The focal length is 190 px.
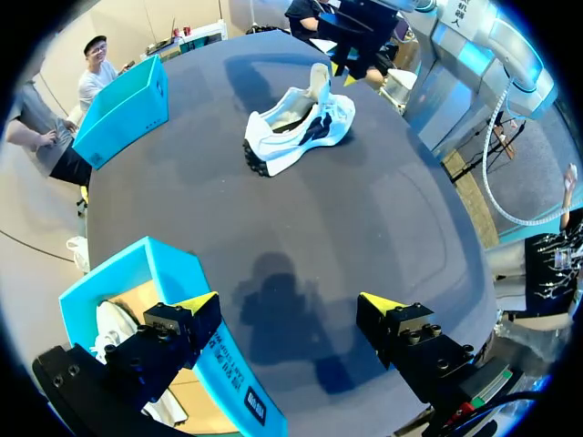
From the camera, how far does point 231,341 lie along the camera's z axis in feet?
0.840

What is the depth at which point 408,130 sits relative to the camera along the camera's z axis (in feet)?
1.442

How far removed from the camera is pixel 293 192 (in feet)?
1.163

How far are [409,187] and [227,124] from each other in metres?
0.454

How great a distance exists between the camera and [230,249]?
0.316 metres

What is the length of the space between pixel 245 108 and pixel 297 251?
380mm

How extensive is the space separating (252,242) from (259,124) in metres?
0.194

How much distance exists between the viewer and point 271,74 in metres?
0.491

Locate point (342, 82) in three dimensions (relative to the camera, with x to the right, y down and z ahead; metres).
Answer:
(0.170, -0.460, 0.493)

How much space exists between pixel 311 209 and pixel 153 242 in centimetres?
26.1

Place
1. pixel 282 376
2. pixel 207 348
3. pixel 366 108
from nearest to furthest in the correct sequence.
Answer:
1. pixel 207 348
2. pixel 282 376
3. pixel 366 108

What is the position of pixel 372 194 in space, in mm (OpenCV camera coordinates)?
(166, -57, 364)

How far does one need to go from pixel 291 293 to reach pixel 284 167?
230 millimetres

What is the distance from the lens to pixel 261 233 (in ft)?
1.075

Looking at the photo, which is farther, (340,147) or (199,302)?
(340,147)

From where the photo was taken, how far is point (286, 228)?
1.092ft

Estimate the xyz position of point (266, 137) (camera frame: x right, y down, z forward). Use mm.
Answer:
(-38, -135, 285)

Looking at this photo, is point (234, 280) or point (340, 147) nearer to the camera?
point (234, 280)

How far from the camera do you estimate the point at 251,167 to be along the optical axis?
36.1 cm

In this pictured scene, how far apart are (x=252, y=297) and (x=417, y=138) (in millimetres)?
583

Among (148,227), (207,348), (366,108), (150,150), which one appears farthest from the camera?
(366,108)

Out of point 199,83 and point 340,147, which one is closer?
point 340,147

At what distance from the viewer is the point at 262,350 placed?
10.47 inches
